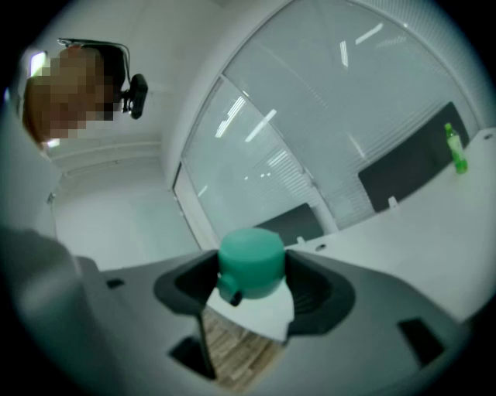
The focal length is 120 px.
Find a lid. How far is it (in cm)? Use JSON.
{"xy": [251, 243], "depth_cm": 10.0}
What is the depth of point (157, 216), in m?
1.863
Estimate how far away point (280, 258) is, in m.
0.094
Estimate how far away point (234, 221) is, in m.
1.154
